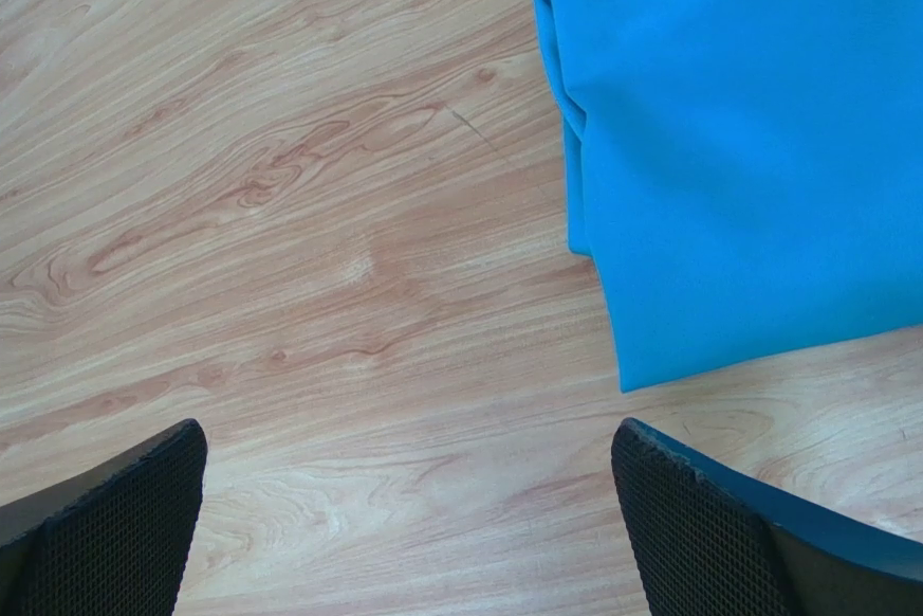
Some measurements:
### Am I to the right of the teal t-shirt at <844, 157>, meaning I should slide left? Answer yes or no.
No.

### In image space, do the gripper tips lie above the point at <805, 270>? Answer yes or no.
No.

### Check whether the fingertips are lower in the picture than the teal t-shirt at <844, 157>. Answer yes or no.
Yes.

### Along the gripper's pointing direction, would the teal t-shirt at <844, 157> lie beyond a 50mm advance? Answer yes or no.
Yes.

